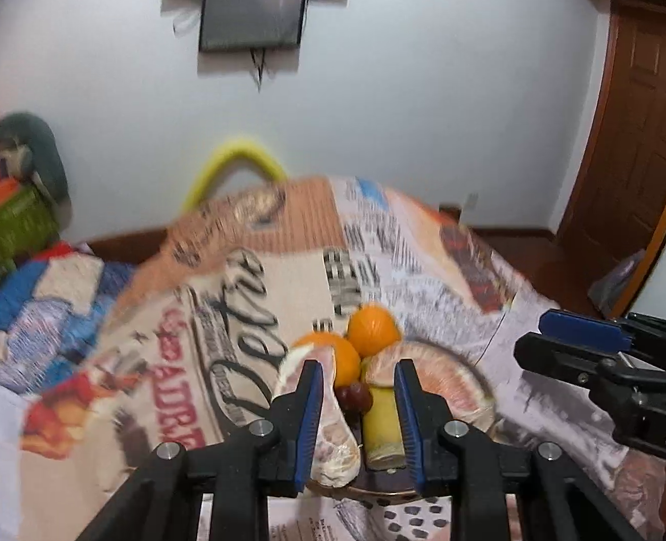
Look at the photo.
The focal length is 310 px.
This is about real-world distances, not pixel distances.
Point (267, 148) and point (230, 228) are 89.3cm apart.
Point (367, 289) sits 41.9cm from the camera.
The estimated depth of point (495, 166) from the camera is 158.1cm.
